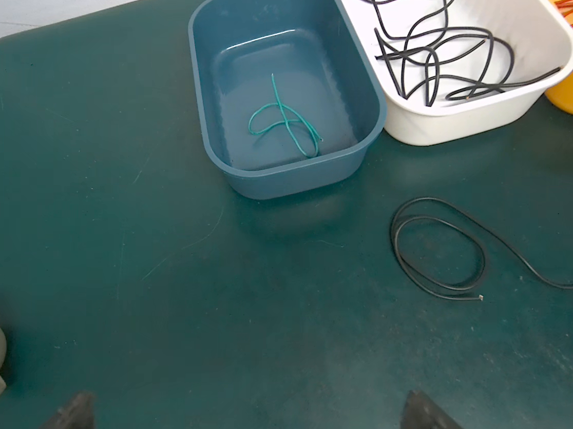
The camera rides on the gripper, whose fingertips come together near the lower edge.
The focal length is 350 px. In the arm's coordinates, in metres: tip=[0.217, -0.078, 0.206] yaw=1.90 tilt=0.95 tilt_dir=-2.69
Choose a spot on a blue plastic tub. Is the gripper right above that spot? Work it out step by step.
Blue plastic tub: at (272, 26)
Where the gripper would land: (282, 410)
Offset right in the image ≈ 0.014 m (measured parallel to the ground, though from here the point appears left of the landing spot)
Offset up in the image ≈ 0.399 m
Image right, in the arm's axes = (cos(yaw), sin(yaw)) = (cos(1.90), sin(1.90)) = (-0.323, 0.946)
Image up, in the arm's axes = (-sin(yaw), cos(yaw)) = (-0.946, -0.323)
Move = offset right × image right + offset up × image up = 0.014 × (-0.323, 0.946) + 0.399 × (-0.946, -0.323) = (-0.382, -0.116) m
Target = tip + move = (0.217, -0.078) + (-0.382, -0.116) = (-0.165, -0.194) m
Length of the move = √((-0.382)² + (-0.116)²) = 0.399 m
Lined up (within 0.02 m)? 0.399 ≥ 0.02, so no
